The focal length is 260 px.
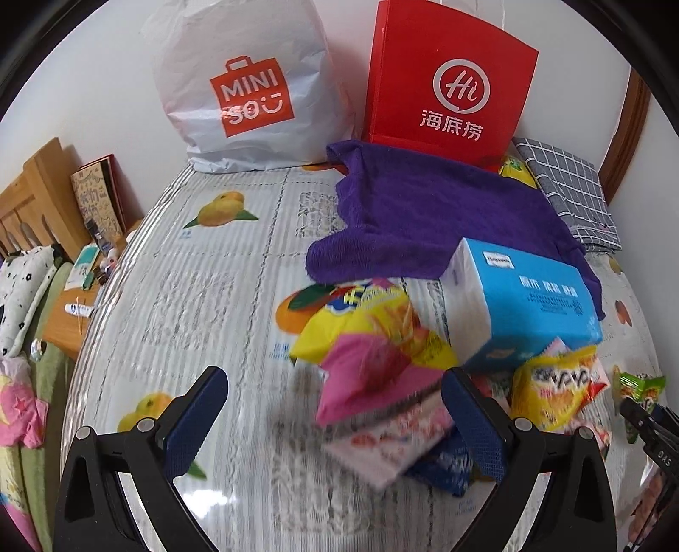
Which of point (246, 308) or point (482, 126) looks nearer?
point (246, 308)

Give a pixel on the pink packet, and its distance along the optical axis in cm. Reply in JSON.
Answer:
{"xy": [374, 382], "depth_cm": 12.6}

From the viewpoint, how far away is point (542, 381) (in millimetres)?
117

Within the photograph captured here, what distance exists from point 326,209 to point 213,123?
19.1 centimetres

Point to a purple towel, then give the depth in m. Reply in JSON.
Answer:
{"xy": [425, 212], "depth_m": 0.284}

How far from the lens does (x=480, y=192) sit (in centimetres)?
33.5

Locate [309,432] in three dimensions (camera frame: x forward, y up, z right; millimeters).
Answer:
(148, -86, -16)

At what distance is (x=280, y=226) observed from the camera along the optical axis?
0.255 meters

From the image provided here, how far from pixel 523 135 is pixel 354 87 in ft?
1.212

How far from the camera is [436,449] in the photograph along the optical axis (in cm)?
12.6

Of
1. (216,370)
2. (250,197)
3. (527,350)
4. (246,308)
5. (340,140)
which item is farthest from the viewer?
(340,140)

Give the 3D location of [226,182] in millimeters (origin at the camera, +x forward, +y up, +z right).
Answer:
(301, 149, -143)

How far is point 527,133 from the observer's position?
35.9 centimetres

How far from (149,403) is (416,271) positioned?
0.242 metres

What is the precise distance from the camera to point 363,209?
0.228 metres

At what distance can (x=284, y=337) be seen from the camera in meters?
0.186

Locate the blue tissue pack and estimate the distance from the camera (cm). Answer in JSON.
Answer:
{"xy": [522, 306], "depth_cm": 14.5}

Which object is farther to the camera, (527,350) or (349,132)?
(349,132)

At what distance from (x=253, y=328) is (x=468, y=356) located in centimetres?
15.7

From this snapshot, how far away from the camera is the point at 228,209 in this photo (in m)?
0.269
